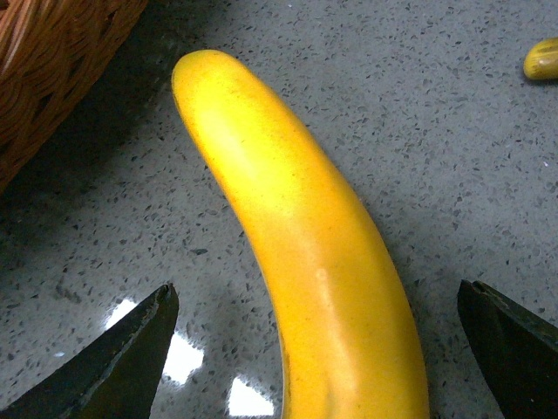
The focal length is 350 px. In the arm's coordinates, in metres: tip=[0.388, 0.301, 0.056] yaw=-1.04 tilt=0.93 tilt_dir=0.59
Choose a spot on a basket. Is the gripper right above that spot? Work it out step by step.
Basket: pixel (58, 44)
Spot straight below the gripper: (306, 291)
Gap right in the image: about -0.083 m
Gap up in the image: about 0.079 m
Image right, in the arm's axes = (cos(yaw), sin(yaw)) = (cos(-1.04), sin(-1.04)) = (0.506, -0.862)
Image up, in the arm's axes = (-sin(yaw), cos(yaw)) = (0.862, 0.506)
Move = gap right * image right + gap up * image up = -0.083 * (0.506, -0.862) + 0.079 * (0.862, 0.506) = (0.026, 0.112) m
Target = tip + move = (0.388, 0.301) + (0.026, 0.112) = (0.414, 0.413) m
Distance to move = sqrt(0.026^2 + 0.112^2) = 0.115 m
Lined up (within 0.02 m)? 0.115 >= 0.02, so no
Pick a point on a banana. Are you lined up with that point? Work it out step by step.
Banana: pixel (541, 60)
Spot straight below the gripper: (306, 291)
Gap right in the image: about 0.100 m
Gap up in the image: about 0.099 m
Image right, in the arm's axes = (cos(yaw), sin(yaw)) = (cos(-1.04), sin(-1.04)) = (0.506, -0.862)
Image up, in the arm's axes = (-sin(yaw), cos(yaw)) = (0.862, 0.506)
Move = gap right * image right + gap up * image up = 0.100 * (0.506, -0.862) + 0.099 * (0.862, 0.506) = (0.136, -0.036) m
Target = tip + move = (0.388, 0.301) + (0.136, -0.036) = (0.524, 0.265) m
Distance to move = sqrt(0.136^2 + (-0.036)^2) = 0.141 m
Lined up (within 0.02 m)? 0.141 >= 0.02, so no
